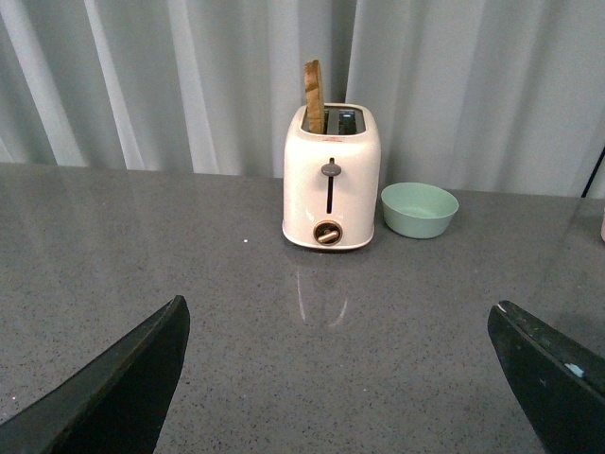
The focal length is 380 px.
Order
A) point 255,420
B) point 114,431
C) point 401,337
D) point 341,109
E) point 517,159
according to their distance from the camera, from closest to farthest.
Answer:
point 114,431
point 255,420
point 401,337
point 341,109
point 517,159

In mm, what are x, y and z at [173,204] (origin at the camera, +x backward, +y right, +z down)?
(-678, -232, -50)

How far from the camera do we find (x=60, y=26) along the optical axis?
2.162 feet

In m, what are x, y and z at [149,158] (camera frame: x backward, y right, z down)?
(-0.781, -0.316, -0.154)

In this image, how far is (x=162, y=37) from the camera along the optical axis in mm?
657

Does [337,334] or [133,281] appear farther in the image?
[133,281]

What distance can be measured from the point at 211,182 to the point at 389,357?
20.68 inches

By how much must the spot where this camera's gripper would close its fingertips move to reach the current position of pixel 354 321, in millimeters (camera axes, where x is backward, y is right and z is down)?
(-331, 51, 80)

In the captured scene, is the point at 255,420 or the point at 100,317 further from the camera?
the point at 100,317

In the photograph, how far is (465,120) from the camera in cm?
67.0

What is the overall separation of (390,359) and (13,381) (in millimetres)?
368

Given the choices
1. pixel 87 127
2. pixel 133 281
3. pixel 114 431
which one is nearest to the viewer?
pixel 114 431

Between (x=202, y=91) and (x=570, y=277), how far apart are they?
0.648 metres

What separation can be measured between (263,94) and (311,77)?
8.61 inches

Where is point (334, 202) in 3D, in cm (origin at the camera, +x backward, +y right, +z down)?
(-48.6, 4.1, -3.8)

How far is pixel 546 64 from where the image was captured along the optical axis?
61.2 centimetres

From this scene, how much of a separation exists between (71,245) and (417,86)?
24.28 inches

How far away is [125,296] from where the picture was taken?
1.521 feet

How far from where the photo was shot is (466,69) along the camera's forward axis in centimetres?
61.7

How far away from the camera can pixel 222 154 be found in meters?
0.753

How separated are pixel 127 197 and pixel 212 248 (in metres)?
0.260

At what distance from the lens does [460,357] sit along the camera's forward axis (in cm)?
38.9

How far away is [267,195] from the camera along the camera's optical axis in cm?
71.4

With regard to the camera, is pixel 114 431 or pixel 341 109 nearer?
pixel 114 431

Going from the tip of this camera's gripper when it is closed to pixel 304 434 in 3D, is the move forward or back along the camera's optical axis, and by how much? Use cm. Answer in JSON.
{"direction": "forward", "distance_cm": 21.5}

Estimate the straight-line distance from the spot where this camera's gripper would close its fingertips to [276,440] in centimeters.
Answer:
26.2

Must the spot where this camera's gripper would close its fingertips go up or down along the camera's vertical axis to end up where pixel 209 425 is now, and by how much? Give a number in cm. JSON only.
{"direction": "down", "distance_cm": 14.5}
